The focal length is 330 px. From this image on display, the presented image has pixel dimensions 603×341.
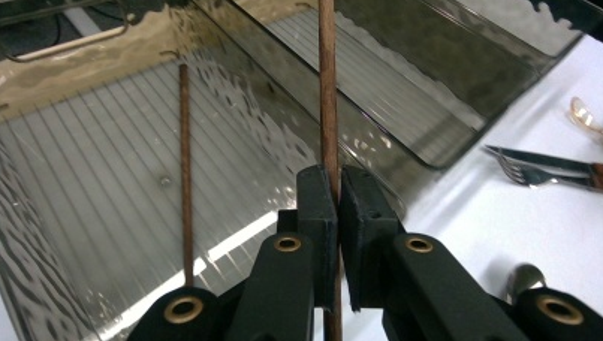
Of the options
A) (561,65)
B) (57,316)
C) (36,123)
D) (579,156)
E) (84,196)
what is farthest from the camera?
(561,65)

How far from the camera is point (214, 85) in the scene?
27.3cm

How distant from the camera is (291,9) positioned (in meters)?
0.37

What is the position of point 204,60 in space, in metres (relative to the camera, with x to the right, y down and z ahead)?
(-0.079, -0.089, 0.263)

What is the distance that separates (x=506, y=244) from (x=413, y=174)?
0.412 ft

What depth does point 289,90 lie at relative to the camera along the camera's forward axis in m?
0.20

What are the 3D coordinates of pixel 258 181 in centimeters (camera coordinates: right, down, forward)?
(-3.2, 0.8, 24.3)

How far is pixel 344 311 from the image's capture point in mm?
205

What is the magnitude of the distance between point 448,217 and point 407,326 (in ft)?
0.68

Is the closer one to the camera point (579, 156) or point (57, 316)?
point (57, 316)

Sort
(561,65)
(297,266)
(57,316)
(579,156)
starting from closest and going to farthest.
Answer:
(297,266) → (57,316) → (579,156) → (561,65)

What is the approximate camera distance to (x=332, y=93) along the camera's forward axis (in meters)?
0.11

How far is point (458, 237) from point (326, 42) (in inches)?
7.72

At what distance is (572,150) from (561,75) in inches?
4.75

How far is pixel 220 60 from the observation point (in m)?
0.24

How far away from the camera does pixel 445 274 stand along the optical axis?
0.202 feet

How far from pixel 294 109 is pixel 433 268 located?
0.15 metres

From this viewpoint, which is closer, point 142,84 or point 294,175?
point 294,175

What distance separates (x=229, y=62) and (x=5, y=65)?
6.23 inches

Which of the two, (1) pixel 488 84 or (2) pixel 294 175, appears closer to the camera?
(2) pixel 294 175

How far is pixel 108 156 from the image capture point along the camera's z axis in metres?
0.24

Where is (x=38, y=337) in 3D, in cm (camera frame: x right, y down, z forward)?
(-10.3, 6.5, 12.6)

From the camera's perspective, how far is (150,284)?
19.6 centimetres
